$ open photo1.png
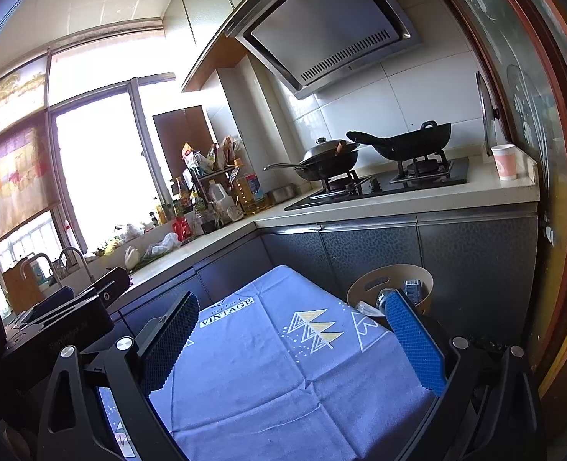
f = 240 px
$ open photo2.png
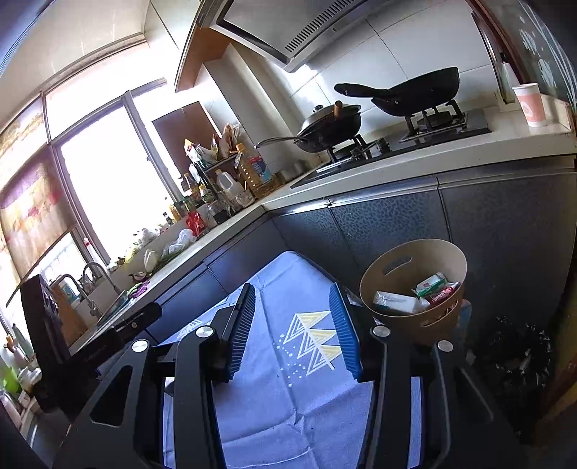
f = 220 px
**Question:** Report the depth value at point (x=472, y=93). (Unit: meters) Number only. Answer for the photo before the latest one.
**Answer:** 0.617

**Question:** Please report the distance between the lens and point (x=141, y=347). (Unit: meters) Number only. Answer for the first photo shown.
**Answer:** 0.072

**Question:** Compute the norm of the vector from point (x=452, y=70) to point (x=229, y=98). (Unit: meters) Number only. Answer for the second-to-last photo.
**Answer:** 1.307

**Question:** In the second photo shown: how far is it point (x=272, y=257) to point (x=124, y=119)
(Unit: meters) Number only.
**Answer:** 1.524

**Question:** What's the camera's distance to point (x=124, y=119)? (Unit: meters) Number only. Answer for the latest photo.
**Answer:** 1.152

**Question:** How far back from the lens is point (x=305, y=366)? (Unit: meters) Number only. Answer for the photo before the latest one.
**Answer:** 0.354

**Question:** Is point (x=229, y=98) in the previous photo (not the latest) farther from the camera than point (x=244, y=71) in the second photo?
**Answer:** Yes.

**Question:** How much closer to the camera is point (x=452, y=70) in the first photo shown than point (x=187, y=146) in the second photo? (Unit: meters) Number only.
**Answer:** 0.591

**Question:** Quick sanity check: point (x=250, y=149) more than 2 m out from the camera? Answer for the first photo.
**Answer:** No.

